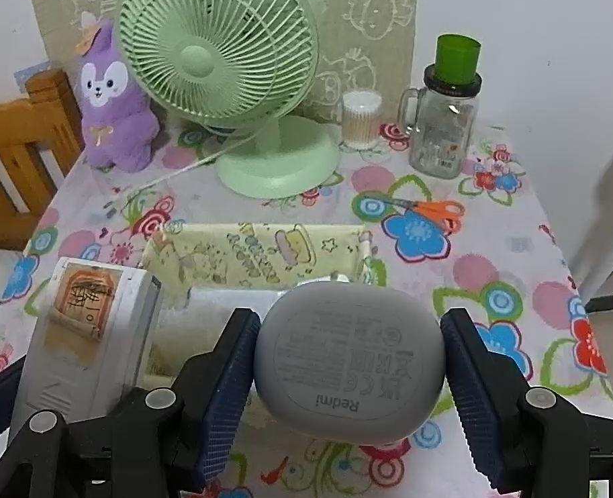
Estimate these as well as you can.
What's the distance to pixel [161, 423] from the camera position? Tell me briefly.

It's roughly 7.5 cm from the lens.

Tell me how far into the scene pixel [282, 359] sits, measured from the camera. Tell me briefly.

The depth is 10.6 cm.

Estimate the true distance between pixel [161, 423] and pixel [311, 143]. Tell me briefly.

Looks like 52.1 cm.

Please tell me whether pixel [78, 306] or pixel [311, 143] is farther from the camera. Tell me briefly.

It's pixel [311, 143].

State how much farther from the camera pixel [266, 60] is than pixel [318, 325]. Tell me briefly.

About 23.3 cm further away.

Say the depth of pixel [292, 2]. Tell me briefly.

That's 30.8 cm.

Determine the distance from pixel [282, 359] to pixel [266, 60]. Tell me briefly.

They're about 30.6 cm apart.

